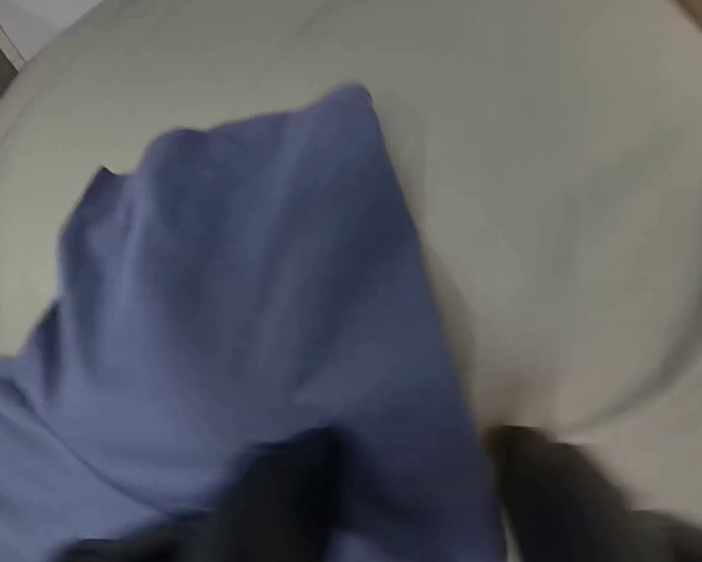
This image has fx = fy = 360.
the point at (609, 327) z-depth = 10.5cm.
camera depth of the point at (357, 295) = 12.8cm.
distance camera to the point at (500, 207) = 13.1cm.
